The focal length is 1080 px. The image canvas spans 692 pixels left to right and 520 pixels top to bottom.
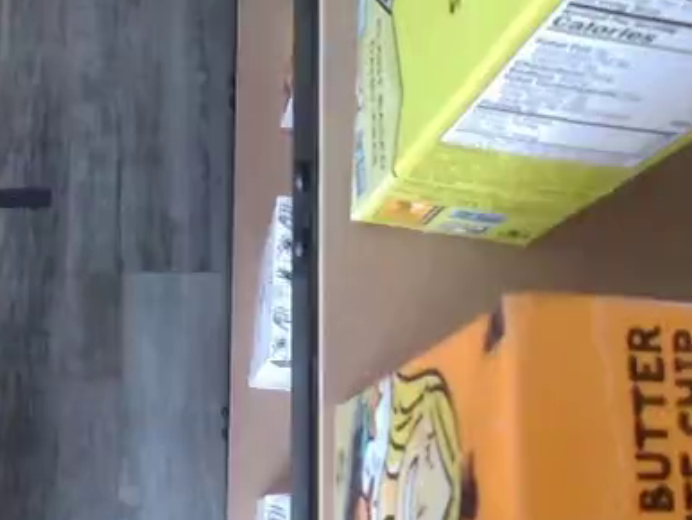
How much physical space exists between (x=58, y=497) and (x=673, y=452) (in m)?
0.889

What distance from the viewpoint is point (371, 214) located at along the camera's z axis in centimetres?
27.7

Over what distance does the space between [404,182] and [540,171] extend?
0.032 metres

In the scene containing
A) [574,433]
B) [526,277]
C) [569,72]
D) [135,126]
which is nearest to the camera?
[574,433]

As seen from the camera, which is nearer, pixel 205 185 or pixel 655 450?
pixel 655 450

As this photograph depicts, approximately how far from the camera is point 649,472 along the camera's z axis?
125 mm

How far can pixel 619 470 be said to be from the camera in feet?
0.409

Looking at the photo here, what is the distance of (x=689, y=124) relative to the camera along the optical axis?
20.1 centimetres

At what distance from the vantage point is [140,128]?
1035mm

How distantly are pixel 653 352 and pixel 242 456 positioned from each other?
0.805 metres

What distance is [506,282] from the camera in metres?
0.291

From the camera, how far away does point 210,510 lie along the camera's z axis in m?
0.962

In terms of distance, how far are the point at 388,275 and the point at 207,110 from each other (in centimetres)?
78.9

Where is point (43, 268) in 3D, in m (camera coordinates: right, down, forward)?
(-0.280, 0.008, 0.992)

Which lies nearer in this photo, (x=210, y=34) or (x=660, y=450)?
(x=660, y=450)

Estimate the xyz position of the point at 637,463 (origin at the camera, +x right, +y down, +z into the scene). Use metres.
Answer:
(0.033, 0.023, 0.125)

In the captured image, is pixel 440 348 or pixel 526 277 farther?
pixel 526 277

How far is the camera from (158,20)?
106.2 cm

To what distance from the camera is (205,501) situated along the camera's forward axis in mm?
963

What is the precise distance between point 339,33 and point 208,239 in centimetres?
73.1

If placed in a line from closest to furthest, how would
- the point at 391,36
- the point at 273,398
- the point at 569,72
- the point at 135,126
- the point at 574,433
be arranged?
the point at 574,433 → the point at 569,72 → the point at 391,36 → the point at 273,398 → the point at 135,126

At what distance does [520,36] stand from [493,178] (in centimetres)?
7.0

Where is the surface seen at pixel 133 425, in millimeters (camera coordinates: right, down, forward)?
(-192, 150, 969)
